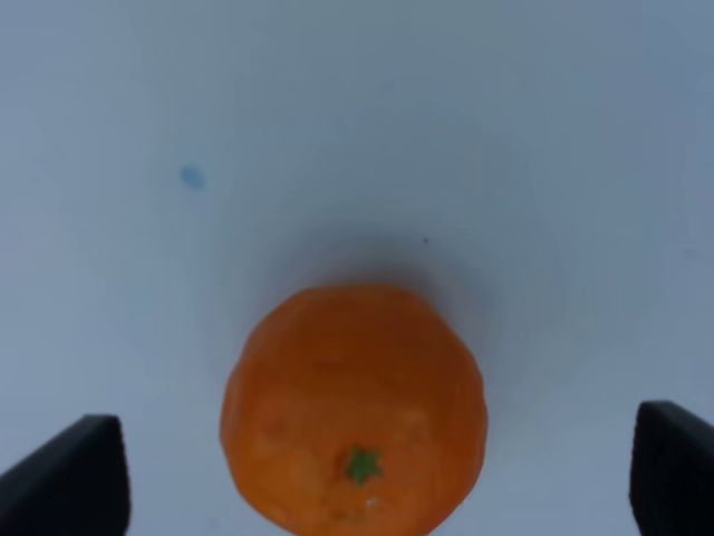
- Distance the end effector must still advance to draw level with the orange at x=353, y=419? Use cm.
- 3.6 centimetres
